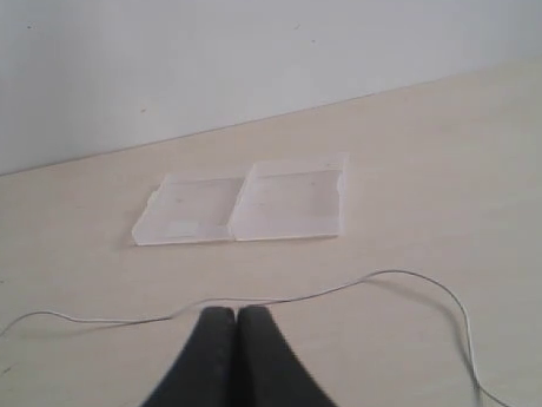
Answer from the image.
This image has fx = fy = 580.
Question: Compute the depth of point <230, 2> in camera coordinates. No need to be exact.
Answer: about 24 inches

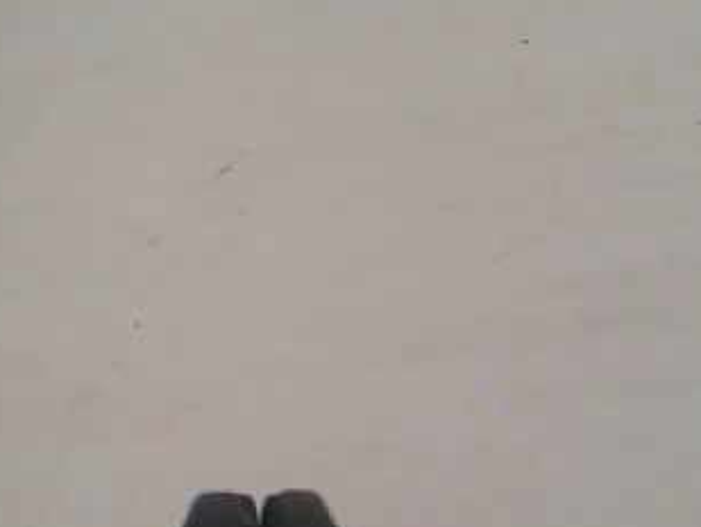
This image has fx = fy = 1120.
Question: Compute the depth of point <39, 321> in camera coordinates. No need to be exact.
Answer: about 14 inches

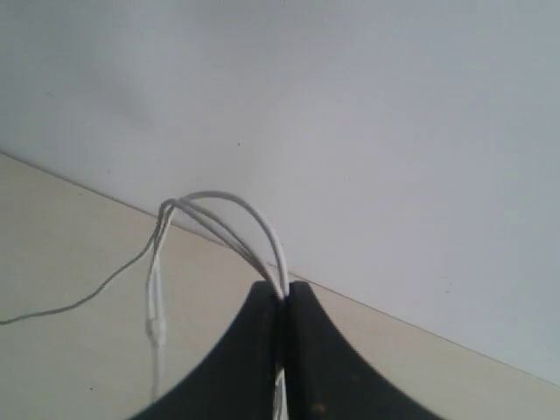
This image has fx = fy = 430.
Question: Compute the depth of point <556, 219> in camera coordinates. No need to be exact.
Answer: about 17 inches

